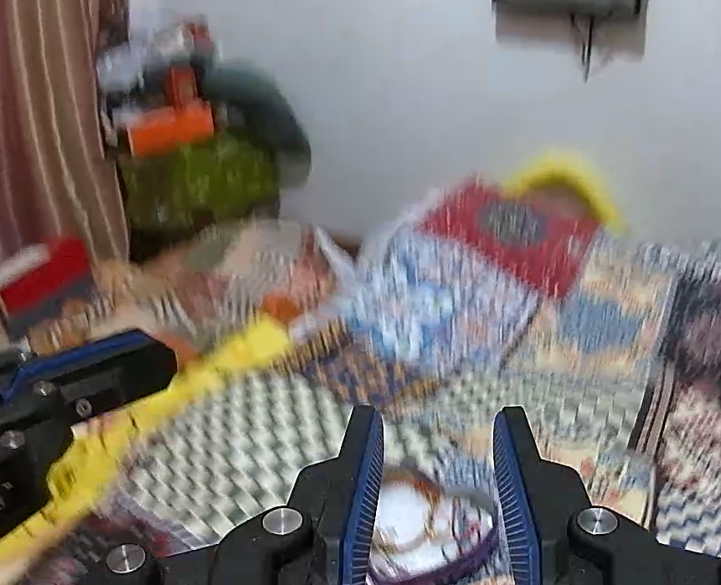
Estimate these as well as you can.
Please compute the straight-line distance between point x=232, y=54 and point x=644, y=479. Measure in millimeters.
~1968 millimeters
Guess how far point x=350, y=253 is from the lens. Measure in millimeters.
The depth is 1159 millimeters.
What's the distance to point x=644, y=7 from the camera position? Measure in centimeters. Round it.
That's 104 centimeters.
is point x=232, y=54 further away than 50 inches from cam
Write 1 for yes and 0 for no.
1
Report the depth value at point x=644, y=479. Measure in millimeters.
Maybe 347 millimeters.
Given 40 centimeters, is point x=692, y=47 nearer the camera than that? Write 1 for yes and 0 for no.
0
